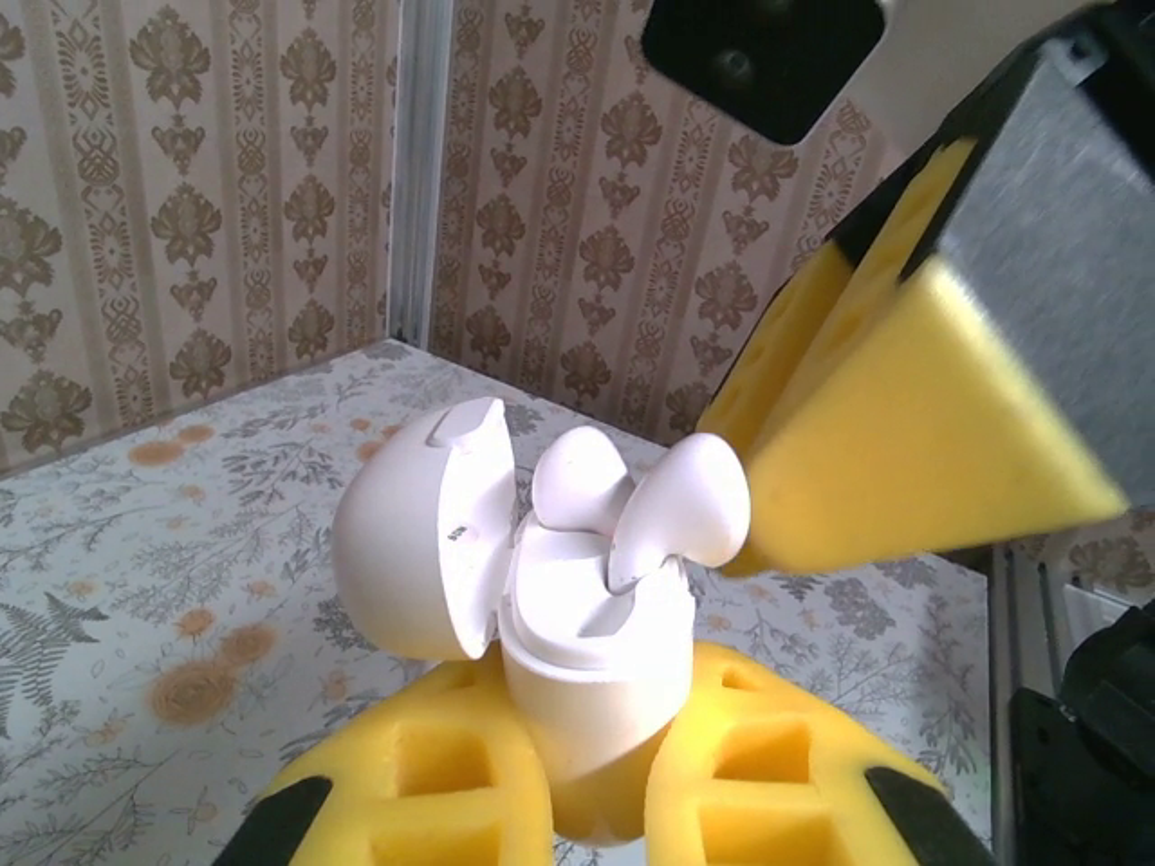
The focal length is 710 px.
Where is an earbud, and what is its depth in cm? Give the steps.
Position in the image: (695, 506)
Opposite edges: (617, 522), (748, 490)
Size in the image = √((748 − 617)² + (522 − 490)²) = 135 px
Physical size ≈ 1.5 cm
Distance from the camera = focal length × physical size ÷ size in the image = 710 × 1.5 ÷ 135 = 7.9 cm
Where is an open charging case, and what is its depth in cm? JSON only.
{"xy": [596, 668], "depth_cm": 6.6}
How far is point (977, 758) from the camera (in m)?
0.455
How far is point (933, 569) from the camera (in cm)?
63.9
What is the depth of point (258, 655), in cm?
42.8
